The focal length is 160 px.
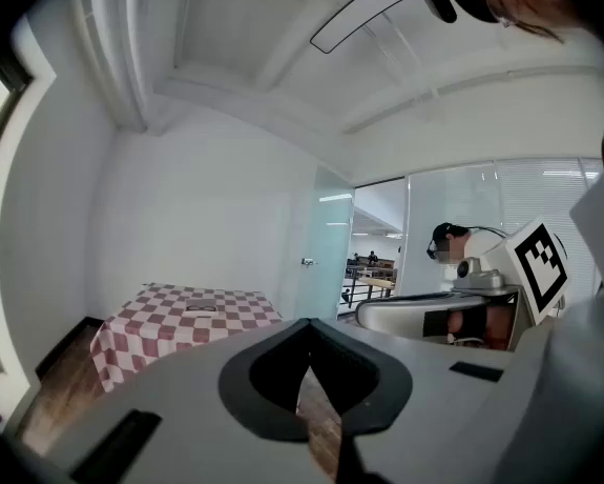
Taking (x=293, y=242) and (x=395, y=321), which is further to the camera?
(x=293, y=242)

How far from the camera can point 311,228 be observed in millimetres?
2096

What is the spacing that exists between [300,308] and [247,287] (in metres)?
0.76

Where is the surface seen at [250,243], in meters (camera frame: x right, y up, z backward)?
(-0.584, -0.018, -1.756)

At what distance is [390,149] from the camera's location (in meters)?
2.08

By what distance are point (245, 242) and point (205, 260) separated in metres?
0.47

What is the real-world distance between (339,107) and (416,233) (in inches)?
96.42

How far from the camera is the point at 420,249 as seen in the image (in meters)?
1.62

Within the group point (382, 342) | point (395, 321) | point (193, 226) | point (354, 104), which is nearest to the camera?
point (382, 342)

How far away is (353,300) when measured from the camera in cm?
313.1

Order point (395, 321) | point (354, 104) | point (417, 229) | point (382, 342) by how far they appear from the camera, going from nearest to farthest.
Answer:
point (382, 342) → point (395, 321) → point (417, 229) → point (354, 104)

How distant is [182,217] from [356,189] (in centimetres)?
268.9

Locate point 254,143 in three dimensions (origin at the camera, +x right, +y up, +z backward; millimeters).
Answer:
(-582, 1195, -1713)

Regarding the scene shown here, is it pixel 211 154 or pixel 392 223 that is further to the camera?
pixel 392 223

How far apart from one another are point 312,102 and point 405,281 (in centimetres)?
312.3

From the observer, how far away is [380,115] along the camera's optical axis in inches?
84.97

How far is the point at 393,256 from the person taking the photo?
368.6 centimetres

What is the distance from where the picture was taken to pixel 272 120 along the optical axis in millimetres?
1912

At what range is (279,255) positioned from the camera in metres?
1.96

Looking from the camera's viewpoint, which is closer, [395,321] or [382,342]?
[382,342]

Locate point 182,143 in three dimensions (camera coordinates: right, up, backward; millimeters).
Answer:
(-1256, 1018, -1275)

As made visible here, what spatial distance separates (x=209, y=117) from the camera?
4.571ft

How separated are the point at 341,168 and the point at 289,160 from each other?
1.09 m
